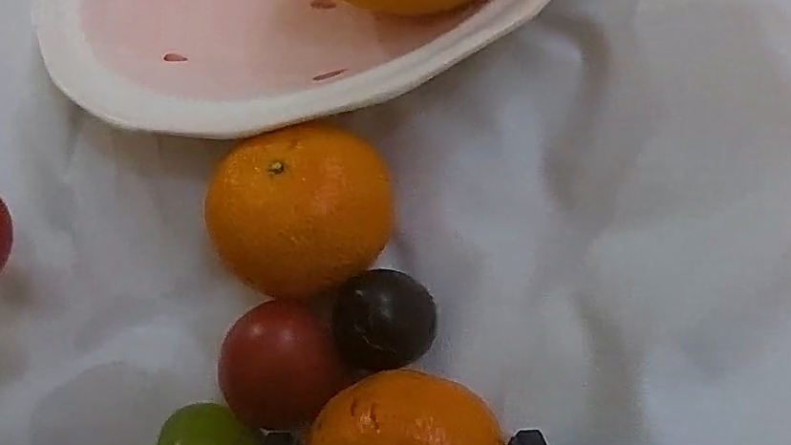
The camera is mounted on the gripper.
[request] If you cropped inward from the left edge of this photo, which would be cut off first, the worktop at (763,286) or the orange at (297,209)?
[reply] the orange
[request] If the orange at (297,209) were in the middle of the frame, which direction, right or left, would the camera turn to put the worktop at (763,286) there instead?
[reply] right
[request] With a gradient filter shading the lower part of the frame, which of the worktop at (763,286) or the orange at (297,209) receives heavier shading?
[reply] the worktop
